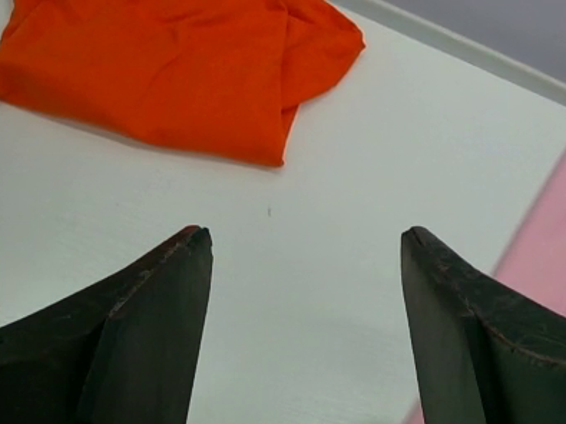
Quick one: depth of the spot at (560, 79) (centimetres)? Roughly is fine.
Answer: Approx. 61 centimetres
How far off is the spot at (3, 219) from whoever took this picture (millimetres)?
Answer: Approx. 404 millimetres
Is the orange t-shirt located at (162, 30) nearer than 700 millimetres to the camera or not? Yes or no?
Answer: Yes
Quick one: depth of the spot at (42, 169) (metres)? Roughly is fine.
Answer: Approx. 0.42 metres
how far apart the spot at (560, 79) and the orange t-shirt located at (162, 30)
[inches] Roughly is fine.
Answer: Approx. 17 inches
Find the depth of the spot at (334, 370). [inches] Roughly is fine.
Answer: Approx. 17 inches
